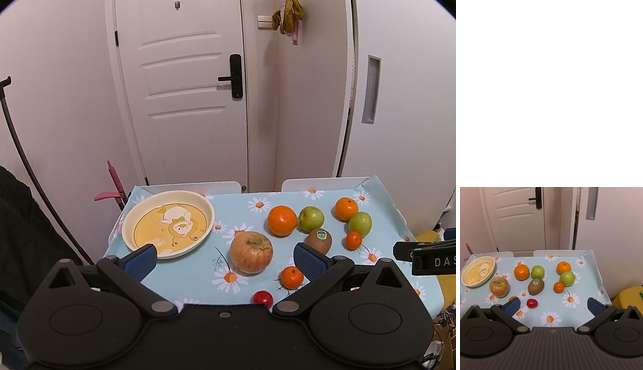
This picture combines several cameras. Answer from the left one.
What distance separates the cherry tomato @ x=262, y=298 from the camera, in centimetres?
Around 28.8 cm.
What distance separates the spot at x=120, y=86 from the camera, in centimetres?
Around 109.9 cm.
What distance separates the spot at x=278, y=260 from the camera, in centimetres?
Around 37.2 cm.
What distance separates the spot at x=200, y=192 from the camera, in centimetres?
Around 53.6 cm.
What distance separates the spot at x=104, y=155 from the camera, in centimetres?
Around 106.5 cm.
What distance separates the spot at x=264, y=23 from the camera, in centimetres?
Around 89.5 cm.
